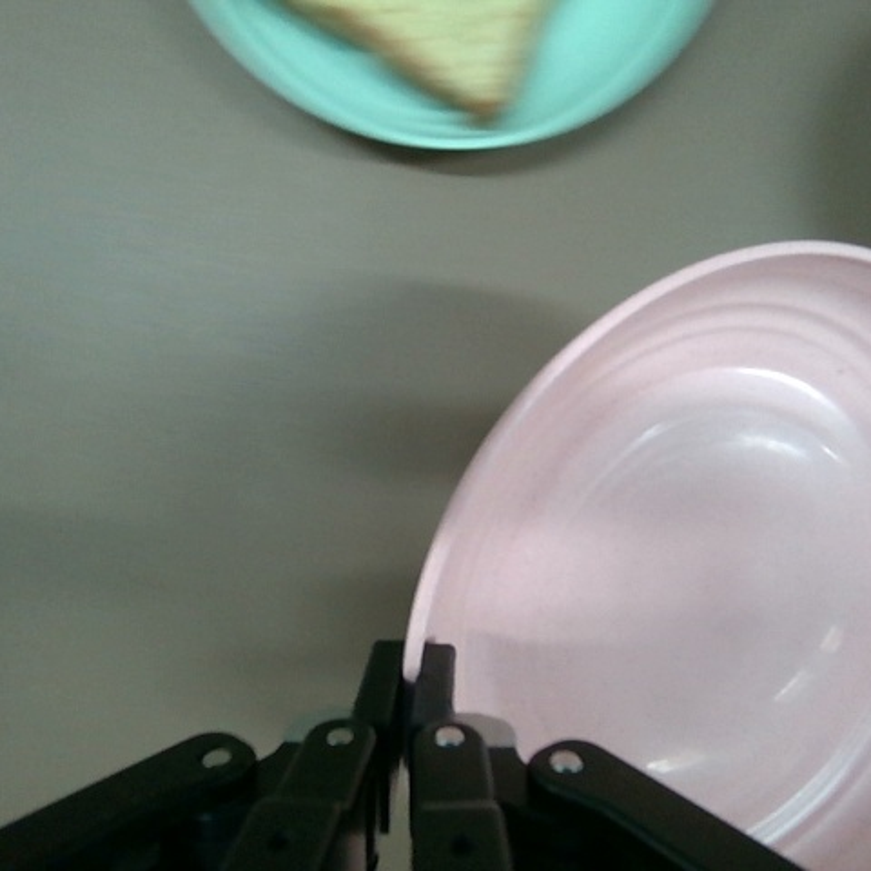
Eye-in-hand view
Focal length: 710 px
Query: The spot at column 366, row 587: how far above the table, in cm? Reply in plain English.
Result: It's 0.0 cm up.
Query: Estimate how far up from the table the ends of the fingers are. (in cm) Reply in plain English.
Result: The drop is 12.1 cm.
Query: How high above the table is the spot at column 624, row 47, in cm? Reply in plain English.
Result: It's 1.7 cm up.
